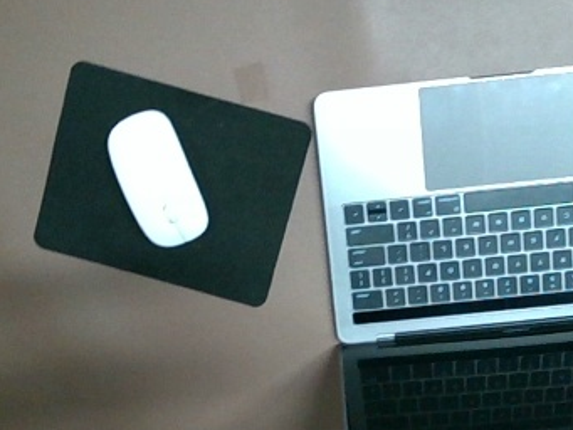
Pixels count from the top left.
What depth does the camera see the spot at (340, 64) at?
It's 53.3 centimetres away.
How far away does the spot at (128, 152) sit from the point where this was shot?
About 52.7 centimetres from the camera.
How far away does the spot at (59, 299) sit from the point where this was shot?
Its depth is about 56.4 centimetres.
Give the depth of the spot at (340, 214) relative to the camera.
Somewhere near 53.8 centimetres.
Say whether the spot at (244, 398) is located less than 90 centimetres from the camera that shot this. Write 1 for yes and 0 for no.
1
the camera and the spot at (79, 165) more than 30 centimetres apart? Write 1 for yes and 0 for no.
1
